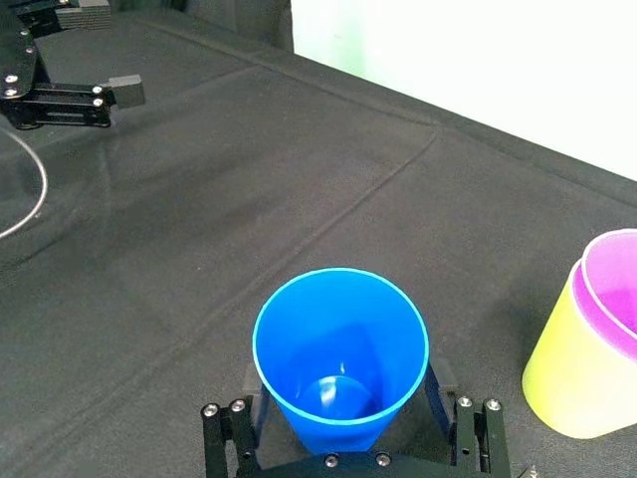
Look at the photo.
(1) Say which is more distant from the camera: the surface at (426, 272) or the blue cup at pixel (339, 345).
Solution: the surface at (426, 272)
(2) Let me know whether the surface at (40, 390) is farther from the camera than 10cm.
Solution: yes
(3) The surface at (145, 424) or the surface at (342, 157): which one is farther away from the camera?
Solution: the surface at (342, 157)
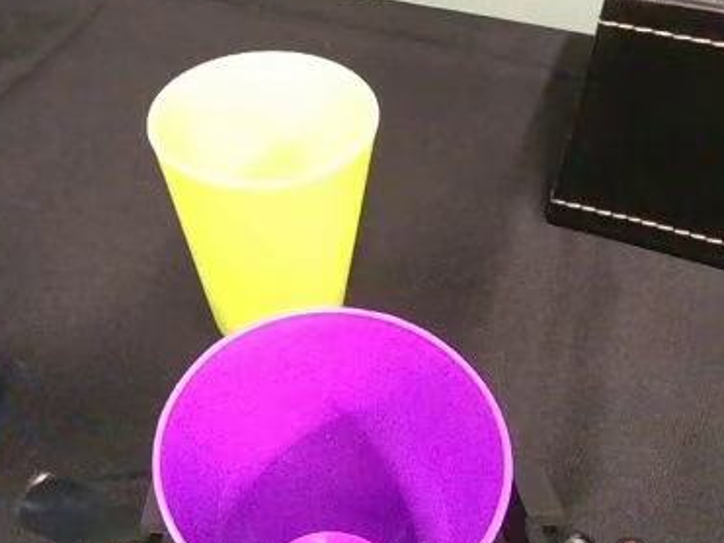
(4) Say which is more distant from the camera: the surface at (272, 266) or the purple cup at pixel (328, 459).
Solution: the surface at (272, 266)
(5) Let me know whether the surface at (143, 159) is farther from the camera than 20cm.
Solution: yes
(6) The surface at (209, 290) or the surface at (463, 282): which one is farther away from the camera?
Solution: the surface at (463, 282)
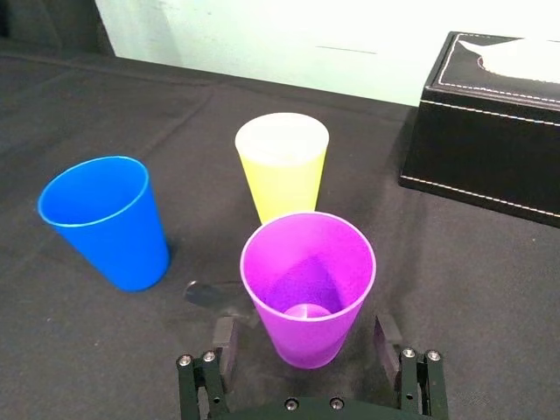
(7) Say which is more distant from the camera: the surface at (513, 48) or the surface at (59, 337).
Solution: the surface at (513, 48)
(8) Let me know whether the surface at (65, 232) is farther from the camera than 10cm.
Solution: yes
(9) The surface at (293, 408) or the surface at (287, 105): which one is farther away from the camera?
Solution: the surface at (287, 105)
